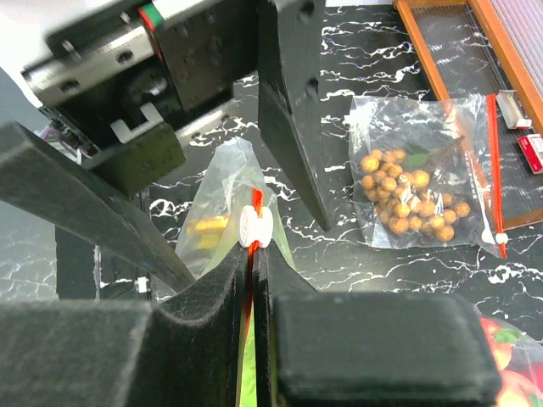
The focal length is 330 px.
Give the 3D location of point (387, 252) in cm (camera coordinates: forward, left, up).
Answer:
(51.4, -17.7, -7.0)

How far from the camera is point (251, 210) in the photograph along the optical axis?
0.417 ft

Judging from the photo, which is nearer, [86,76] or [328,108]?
[86,76]

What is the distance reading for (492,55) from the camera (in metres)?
0.667

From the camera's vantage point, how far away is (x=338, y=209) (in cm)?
52.7

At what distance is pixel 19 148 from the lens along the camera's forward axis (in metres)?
0.094

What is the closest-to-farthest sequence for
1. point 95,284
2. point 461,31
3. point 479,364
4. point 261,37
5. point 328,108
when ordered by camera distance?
point 479,364 → point 261,37 → point 95,284 → point 328,108 → point 461,31

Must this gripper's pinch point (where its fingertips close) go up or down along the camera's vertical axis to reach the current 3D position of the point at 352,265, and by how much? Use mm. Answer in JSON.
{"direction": "down", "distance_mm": 72}

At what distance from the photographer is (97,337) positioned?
3.1 cm

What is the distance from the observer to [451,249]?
527 millimetres

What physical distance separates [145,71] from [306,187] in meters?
0.092

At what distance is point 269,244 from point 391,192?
0.389m

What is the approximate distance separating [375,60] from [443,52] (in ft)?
0.490

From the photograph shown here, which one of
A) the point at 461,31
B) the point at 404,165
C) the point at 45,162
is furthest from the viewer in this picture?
the point at 461,31

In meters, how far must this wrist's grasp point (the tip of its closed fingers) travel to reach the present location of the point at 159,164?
0.066

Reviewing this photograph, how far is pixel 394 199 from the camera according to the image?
0.473 m

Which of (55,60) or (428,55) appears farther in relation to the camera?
(428,55)

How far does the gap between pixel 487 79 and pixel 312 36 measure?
2.248 ft

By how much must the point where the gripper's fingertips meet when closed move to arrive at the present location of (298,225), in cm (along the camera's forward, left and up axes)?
(36.2, -4.8, -1.1)

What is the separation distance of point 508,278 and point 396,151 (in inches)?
10.61

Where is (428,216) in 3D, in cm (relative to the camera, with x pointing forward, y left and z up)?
(47.5, -22.3, -1.4)

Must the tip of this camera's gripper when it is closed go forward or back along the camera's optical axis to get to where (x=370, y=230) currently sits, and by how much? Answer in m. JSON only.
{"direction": "forward", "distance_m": 0.339}

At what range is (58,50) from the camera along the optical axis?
104mm

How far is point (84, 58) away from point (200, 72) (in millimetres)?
42

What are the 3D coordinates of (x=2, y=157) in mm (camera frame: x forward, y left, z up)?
(93, 76, 14)

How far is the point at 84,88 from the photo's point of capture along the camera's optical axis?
4.41 inches

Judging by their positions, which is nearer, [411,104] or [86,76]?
[86,76]
